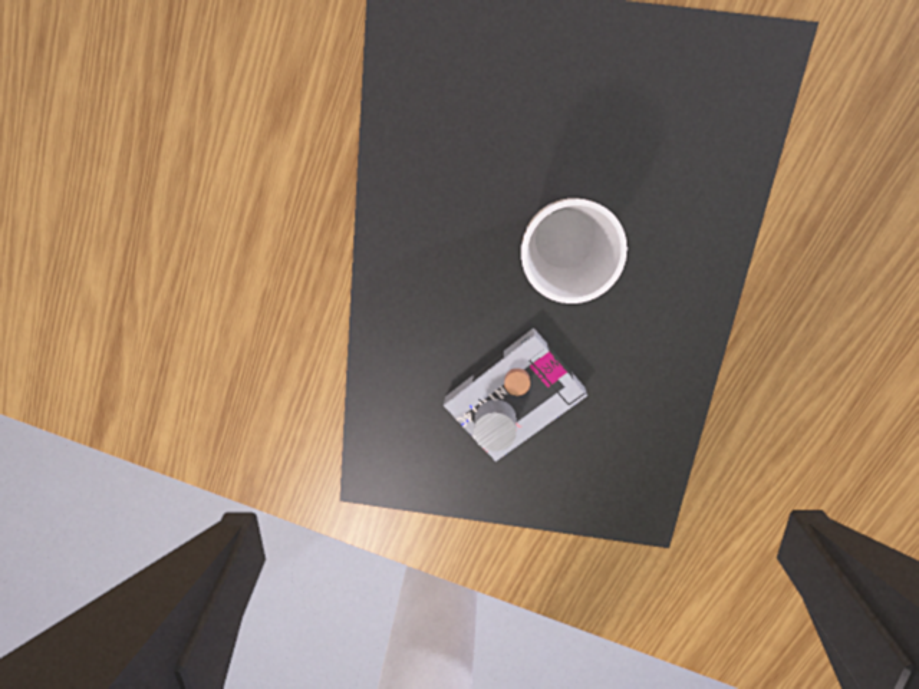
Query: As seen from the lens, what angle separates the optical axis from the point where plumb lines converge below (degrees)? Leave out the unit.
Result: 19
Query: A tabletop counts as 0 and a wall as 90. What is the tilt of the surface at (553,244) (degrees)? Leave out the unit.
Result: 0
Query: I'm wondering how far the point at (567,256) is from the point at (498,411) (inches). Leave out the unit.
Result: 4
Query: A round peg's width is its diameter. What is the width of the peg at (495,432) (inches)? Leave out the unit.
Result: 1
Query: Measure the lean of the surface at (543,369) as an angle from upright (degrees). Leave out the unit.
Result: 90
